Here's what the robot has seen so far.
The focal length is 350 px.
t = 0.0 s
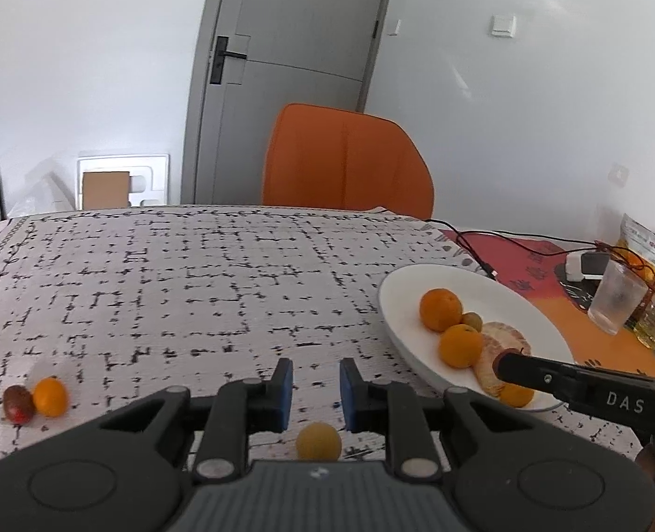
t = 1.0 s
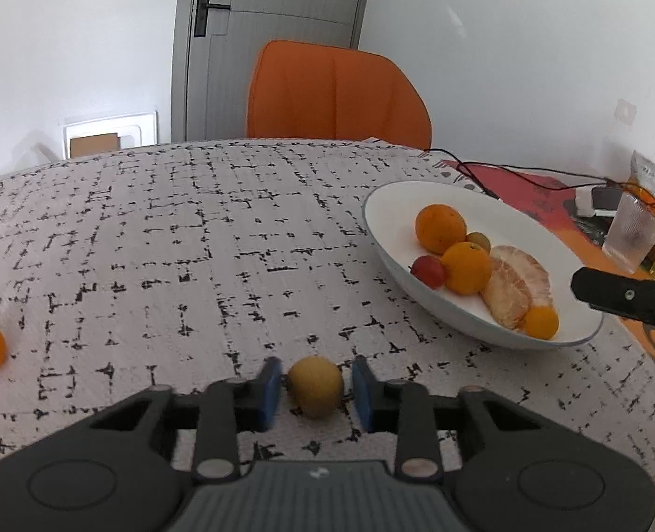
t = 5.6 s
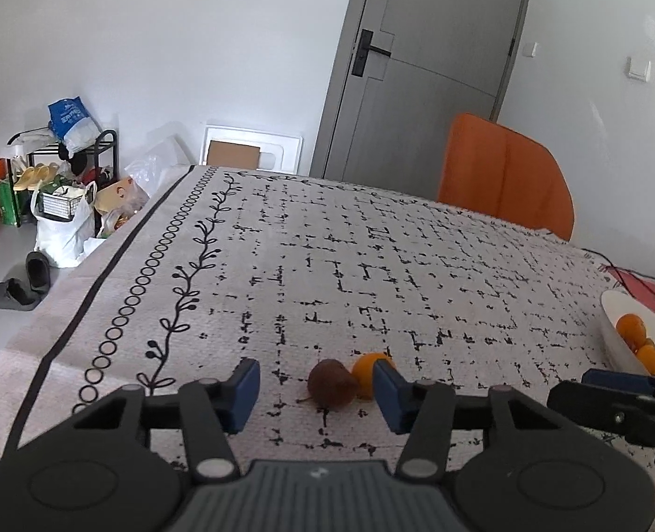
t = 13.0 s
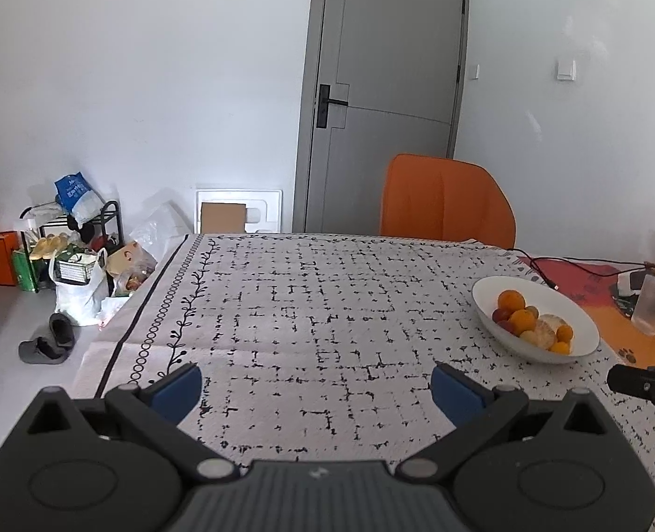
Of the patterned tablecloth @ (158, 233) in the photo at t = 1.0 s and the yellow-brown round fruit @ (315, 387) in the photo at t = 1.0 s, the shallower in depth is the yellow-brown round fruit.
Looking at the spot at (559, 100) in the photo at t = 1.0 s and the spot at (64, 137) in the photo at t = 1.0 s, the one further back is the spot at (64, 137) in the photo at t = 1.0 s.
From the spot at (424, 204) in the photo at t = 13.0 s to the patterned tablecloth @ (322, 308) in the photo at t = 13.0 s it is 641 millimeters.
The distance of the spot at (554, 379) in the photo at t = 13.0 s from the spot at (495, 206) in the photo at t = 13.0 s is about 769 millimeters.
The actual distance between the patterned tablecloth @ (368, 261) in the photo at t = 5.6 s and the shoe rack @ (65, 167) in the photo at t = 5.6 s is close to 1715 millimeters.
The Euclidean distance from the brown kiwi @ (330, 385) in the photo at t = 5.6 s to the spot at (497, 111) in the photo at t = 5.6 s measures 1882 millimeters.
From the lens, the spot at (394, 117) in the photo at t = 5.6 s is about 1572 millimeters away.
